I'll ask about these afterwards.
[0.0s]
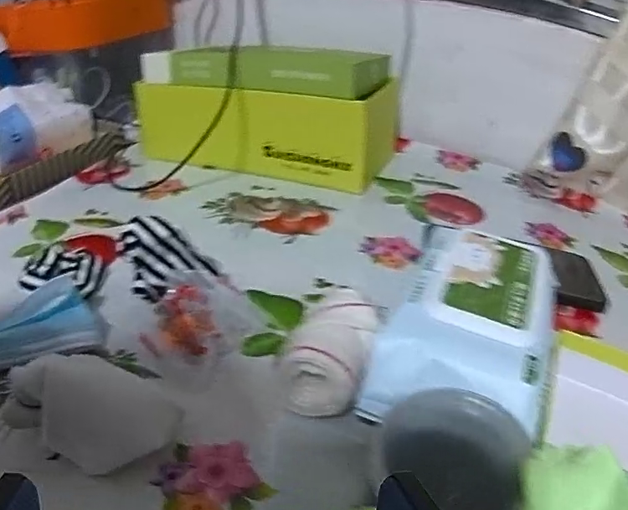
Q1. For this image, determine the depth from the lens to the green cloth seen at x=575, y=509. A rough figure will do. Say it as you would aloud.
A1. nineteen centimetres

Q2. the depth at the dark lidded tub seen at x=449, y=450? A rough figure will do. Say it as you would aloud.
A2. nineteen centimetres

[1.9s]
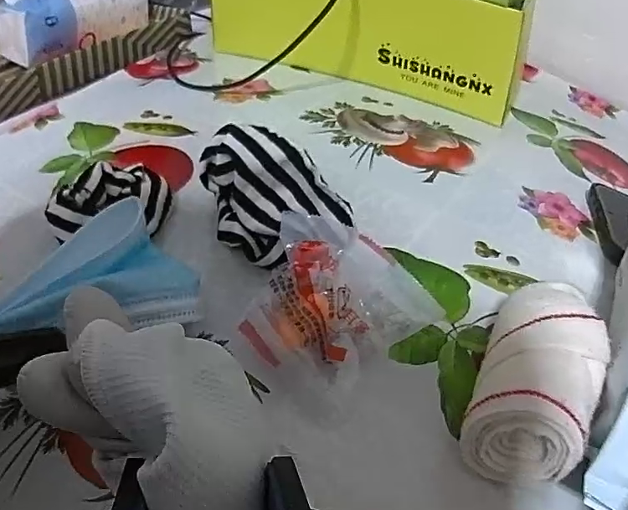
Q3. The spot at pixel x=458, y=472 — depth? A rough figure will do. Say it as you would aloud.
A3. seventeen centimetres

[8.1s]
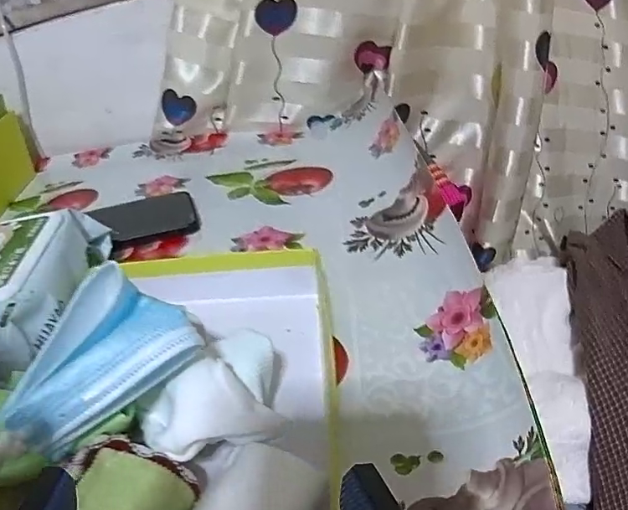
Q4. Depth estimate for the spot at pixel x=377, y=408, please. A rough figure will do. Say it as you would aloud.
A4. twenty-five centimetres

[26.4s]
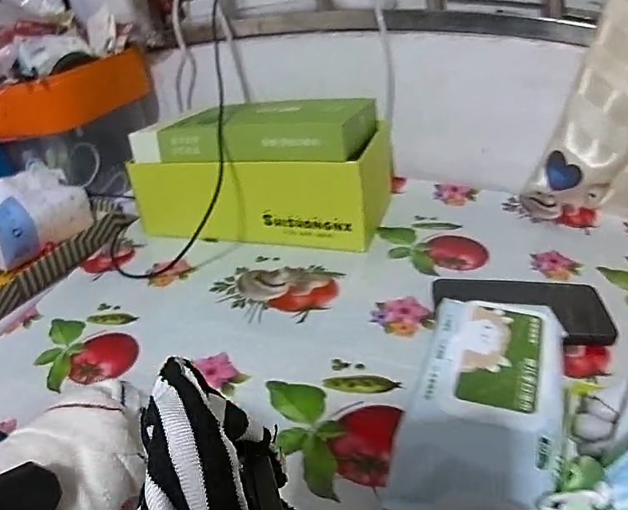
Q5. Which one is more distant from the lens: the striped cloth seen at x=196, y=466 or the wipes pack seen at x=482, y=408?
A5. the wipes pack

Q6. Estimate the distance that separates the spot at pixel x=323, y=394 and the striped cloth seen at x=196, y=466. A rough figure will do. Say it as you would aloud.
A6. twenty-eight centimetres

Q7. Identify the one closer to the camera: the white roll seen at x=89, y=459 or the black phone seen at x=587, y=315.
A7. the white roll

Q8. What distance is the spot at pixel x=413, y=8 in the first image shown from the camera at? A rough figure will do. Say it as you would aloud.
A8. fifty-seven centimetres

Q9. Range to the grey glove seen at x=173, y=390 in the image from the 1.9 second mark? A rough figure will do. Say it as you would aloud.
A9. ten centimetres

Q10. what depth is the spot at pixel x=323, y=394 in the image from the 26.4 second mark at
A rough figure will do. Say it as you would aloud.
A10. thirty-five centimetres

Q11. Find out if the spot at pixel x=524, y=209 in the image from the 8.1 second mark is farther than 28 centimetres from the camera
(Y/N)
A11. Y

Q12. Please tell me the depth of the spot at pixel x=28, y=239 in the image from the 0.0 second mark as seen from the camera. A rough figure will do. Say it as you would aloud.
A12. forty-two centimetres

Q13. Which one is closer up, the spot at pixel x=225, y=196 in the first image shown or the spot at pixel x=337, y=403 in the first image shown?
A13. the spot at pixel x=337, y=403 in the first image shown

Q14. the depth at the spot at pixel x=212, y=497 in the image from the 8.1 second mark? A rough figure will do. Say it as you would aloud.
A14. eighteen centimetres

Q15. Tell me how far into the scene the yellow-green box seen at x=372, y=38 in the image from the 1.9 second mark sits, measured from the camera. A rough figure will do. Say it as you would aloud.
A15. thirty-nine centimetres

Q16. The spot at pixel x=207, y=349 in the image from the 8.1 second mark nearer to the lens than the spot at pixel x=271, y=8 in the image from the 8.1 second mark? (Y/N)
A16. Y

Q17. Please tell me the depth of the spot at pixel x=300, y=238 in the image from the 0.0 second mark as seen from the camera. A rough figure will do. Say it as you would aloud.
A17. forty-three centimetres

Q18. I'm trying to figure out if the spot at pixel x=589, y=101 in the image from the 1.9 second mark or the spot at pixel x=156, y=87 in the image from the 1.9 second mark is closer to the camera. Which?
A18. the spot at pixel x=156, y=87 in the image from the 1.9 second mark

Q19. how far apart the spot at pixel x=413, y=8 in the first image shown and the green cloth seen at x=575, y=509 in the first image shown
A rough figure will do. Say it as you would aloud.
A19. fifty-six centimetres

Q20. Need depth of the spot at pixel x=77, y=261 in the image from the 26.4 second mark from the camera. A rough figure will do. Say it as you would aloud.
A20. fifty-six centimetres

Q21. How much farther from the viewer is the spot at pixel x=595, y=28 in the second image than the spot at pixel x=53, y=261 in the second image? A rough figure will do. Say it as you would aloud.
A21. twenty-six centimetres

